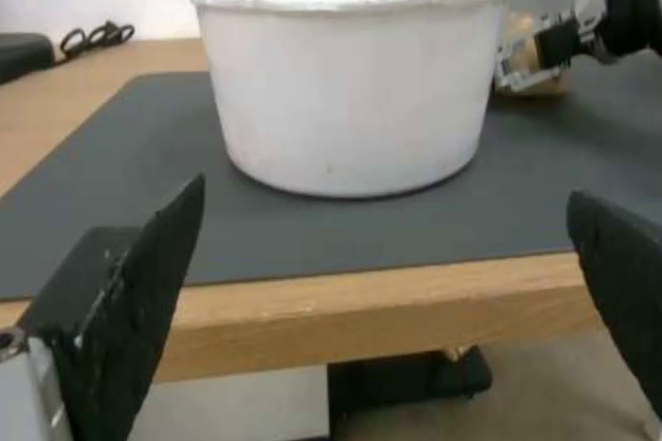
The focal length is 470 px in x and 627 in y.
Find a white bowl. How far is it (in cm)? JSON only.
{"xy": [353, 74], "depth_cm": 26.4}
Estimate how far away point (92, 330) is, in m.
0.082
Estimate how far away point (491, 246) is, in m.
0.269
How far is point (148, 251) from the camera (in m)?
0.101
